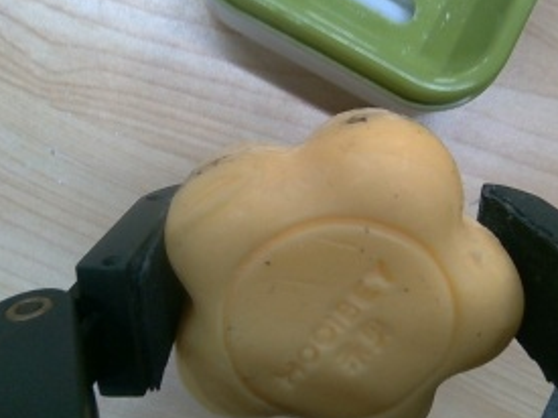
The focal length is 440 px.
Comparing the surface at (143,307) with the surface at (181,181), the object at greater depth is the surface at (181,181).
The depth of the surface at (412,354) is 65 millimetres.
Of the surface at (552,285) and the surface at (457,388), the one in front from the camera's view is the surface at (552,285).
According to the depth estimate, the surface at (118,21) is 143 millimetres from the camera.
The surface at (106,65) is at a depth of 145 millimetres.
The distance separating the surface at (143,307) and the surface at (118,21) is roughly 110 millimetres.
